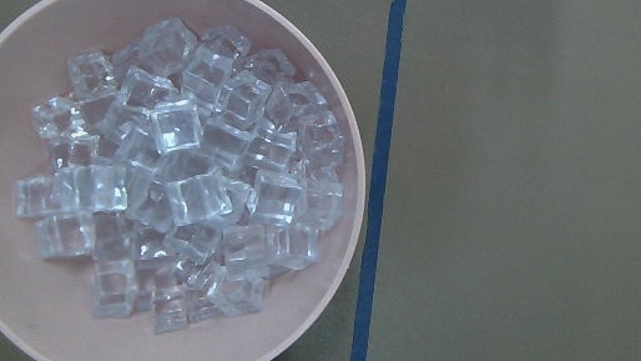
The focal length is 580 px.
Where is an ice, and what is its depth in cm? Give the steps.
Position in the image: (94, 79)
Edges: (86, 54), (98, 96)
Apparent size = sqrt((98 - 86)^2 + (96 - 54)^2) = 44 px
Physical size: about 2.4 cm
Depth = focal length * physical size / apparent size = 580 * 2.4 / 44 = 31.6 cm
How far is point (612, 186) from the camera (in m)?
0.38
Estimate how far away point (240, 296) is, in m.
0.33
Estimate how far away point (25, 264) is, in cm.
30.7
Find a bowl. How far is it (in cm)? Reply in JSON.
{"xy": [38, 301], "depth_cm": 30.1}
